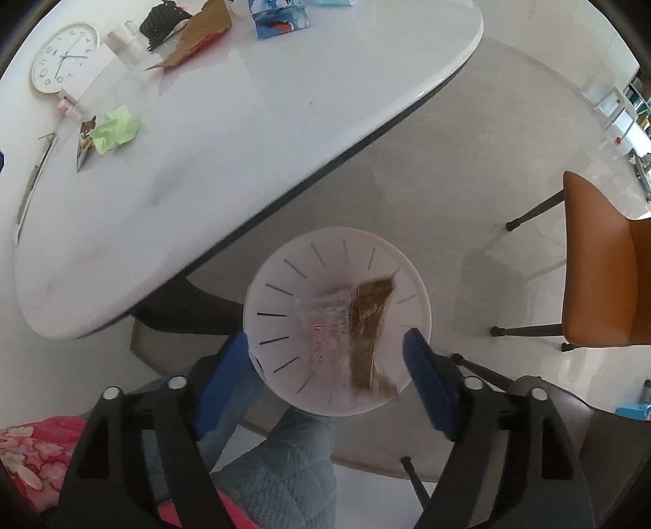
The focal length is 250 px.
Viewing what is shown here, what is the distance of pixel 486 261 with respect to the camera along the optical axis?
2.574 feet

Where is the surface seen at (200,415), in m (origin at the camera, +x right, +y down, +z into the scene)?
(-0.041, 0.049, 0.065)

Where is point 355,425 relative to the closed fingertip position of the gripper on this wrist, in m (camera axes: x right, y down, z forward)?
(0.104, 0.508, 0.611)

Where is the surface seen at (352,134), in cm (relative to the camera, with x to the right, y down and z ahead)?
(1.3, -6.7, 11.2)

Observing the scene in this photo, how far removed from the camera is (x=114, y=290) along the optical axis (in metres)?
0.117

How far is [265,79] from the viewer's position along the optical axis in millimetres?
131

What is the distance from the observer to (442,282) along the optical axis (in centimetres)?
79.8

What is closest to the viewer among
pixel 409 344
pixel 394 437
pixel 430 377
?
pixel 430 377

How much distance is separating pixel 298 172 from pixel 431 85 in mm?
104

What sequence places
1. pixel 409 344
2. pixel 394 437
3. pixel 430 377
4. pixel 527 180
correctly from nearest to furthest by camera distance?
pixel 430 377
pixel 409 344
pixel 394 437
pixel 527 180

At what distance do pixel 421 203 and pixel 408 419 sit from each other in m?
0.781

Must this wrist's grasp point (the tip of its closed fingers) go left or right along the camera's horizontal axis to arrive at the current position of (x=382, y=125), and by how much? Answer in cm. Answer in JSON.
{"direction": "right", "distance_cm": 2.9}

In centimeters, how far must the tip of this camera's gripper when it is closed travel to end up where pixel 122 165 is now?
20.9

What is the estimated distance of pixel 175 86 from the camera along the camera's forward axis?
0.154 m

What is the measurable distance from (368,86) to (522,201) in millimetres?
1079

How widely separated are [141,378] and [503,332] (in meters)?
1.517

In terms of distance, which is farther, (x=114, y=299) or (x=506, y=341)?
(x=506, y=341)

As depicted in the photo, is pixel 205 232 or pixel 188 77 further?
pixel 188 77

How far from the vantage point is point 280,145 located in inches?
4.55

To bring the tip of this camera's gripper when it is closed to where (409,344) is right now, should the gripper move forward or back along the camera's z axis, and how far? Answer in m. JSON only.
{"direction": "back", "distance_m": 0.021}

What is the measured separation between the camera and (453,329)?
0.763m

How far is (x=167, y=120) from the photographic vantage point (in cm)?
14.2

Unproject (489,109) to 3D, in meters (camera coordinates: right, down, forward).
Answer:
(0.856, -0.828, 0.894)

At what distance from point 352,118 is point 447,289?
806mm

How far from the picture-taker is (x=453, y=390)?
0.071m

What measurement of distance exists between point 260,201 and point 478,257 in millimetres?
902
